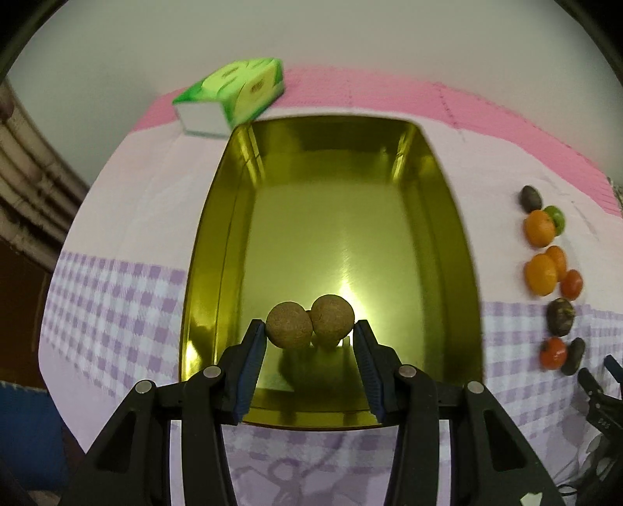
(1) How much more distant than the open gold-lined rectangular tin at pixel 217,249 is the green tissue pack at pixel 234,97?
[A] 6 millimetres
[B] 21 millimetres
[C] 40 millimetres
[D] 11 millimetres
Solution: [C] 40 millimetres
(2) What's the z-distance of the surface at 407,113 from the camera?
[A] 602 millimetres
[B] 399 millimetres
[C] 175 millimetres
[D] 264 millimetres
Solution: [D] 264 millimetres
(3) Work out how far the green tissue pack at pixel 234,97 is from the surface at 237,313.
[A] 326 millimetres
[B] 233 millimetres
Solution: [B] 233 millimetres
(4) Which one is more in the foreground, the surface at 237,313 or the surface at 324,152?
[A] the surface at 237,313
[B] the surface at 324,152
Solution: [A] the surface at 237,313
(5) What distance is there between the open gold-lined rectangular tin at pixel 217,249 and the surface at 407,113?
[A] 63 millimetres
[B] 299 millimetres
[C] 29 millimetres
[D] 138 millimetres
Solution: [B] 299 millimetres
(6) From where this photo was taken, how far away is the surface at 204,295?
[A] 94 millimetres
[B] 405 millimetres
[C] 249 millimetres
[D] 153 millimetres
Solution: [D] 153 millimetres
